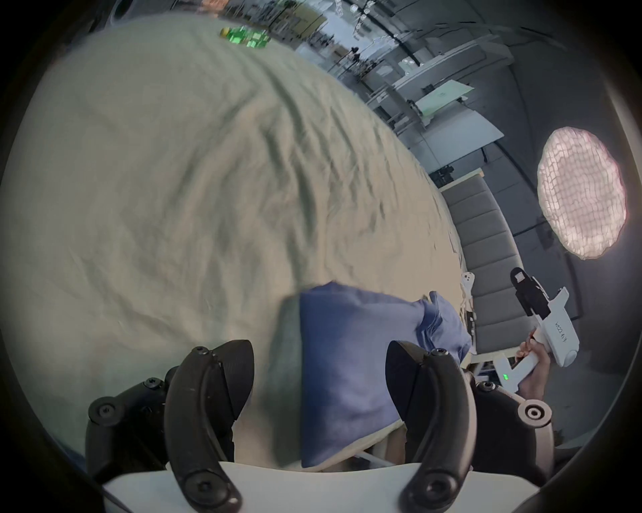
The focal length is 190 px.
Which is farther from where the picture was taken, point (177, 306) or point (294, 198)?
point (294, 198)

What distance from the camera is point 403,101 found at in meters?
2.12

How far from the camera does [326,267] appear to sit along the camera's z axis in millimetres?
178

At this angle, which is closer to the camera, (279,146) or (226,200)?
(226,200)

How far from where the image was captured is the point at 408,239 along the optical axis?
13.71 inches

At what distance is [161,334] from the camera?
7.6 cm

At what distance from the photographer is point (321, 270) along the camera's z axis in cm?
17.2

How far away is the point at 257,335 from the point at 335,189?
0.19 meters

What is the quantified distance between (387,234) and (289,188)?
0.585ft

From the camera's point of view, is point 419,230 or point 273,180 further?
point 419,230

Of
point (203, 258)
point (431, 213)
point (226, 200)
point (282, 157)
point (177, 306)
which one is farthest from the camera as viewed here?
point (431, 213)

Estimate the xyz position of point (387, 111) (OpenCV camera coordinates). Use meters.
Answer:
(1.832, -4.055, 4.084)

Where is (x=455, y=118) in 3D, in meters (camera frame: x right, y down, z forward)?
(2.462, -2.555, 2.277)

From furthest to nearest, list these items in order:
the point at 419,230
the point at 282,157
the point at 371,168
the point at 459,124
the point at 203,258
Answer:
1. the point at 459,124
2. the point at 419,230
3. the point at 371,168
4. the point at 282,157
5. the point at 203,258

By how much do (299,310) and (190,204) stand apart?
113 mm

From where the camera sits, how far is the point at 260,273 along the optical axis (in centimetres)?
13.3

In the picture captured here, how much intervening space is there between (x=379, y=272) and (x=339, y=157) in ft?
0.60

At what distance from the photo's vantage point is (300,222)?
0.569 feet

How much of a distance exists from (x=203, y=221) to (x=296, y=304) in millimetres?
93

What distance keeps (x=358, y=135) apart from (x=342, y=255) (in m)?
0.34

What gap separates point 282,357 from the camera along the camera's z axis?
4.80 inches

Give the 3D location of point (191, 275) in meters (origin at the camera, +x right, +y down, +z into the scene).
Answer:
(-0.081, 0.011, 0.101)

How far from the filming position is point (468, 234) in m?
0.94
